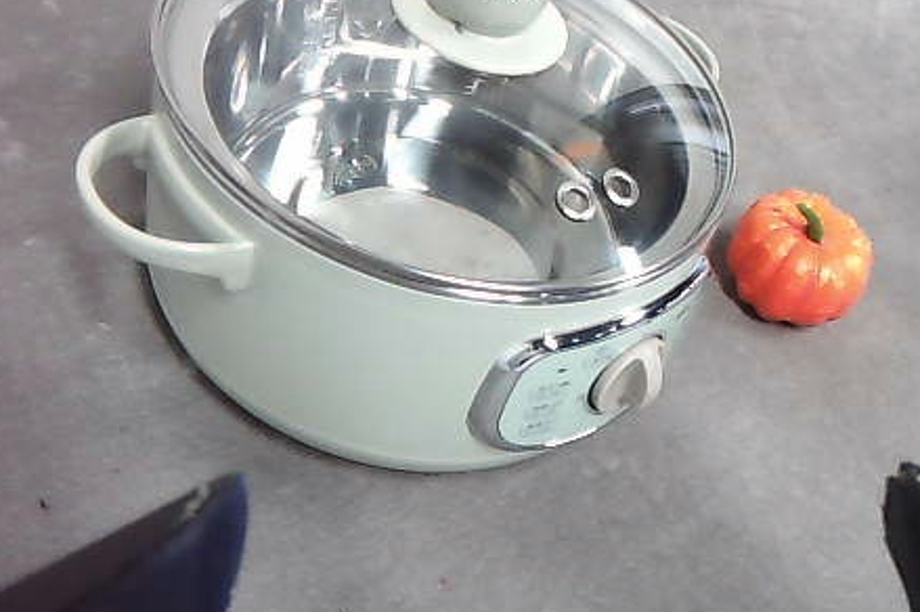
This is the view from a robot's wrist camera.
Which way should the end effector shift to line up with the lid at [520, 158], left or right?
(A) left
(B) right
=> (A) left
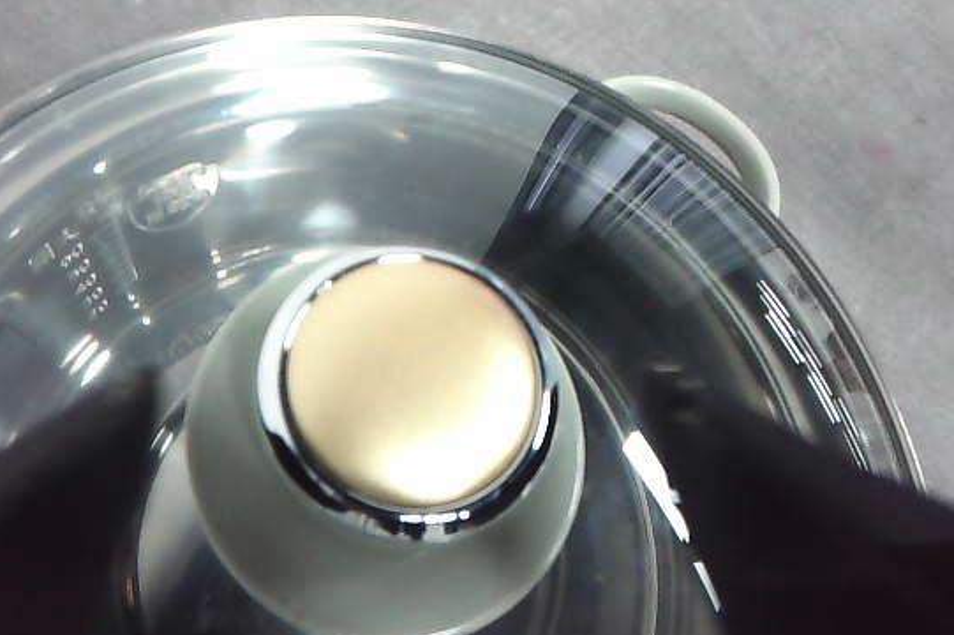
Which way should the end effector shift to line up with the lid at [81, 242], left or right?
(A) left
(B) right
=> (A) left
